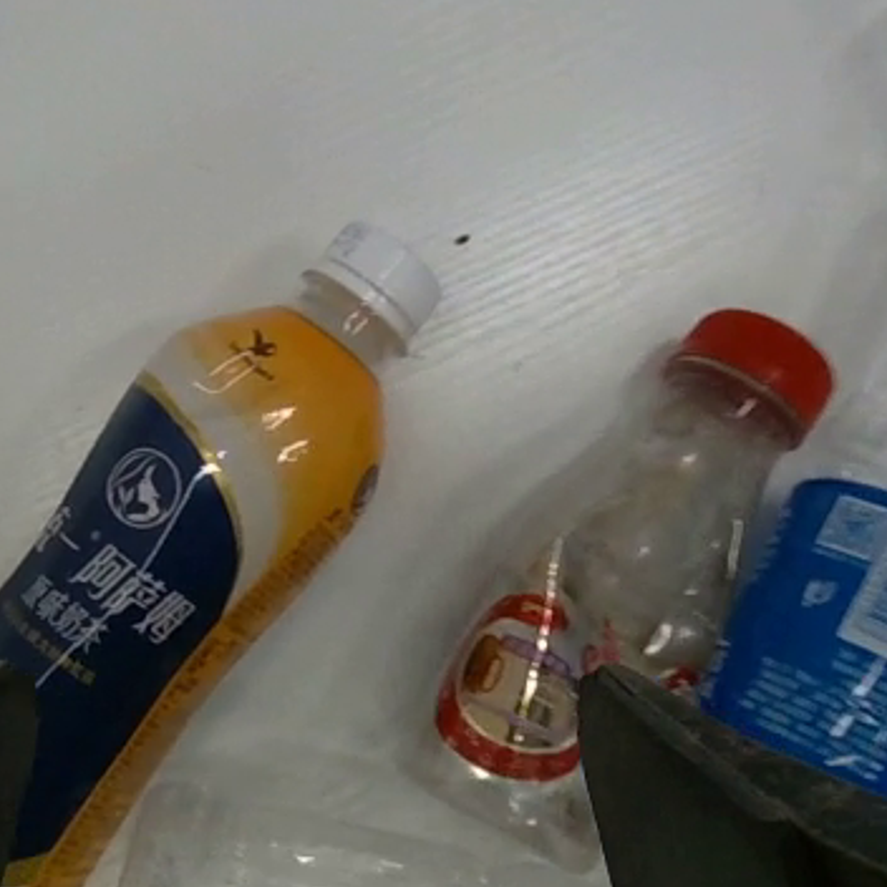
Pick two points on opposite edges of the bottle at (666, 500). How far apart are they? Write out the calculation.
Real size ≈ 14.5 cm
Opposite edges: (492, 820), (766, 318)
Size in pixels = √((766 - 492)² + (820 - 318)²) = 572 px
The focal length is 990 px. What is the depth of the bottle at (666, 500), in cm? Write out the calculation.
Distance = focal length · real size / size in pixels = 990 · 14.5 / 572 = 25.1 cm
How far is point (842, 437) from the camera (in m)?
0.286
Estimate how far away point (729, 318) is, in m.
0.252
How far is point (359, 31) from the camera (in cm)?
27.3
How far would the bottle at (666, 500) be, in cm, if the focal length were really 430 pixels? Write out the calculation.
Distance = focal length · real size / size in pixels = 430 · 14.5 / 572 = 10.9 cm
